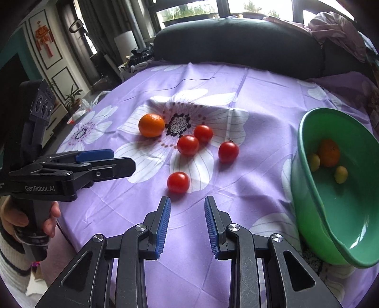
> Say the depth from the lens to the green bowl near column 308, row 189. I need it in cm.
Roughly 8.2 centimeters
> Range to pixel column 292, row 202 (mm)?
Roughly 113 millimeters
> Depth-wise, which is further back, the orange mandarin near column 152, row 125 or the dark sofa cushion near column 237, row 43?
The dark sofa cushion
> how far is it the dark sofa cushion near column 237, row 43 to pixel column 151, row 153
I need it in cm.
Roughly 51.0 centimeters
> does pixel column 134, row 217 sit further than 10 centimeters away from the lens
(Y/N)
Y
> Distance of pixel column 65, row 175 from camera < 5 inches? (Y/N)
Y
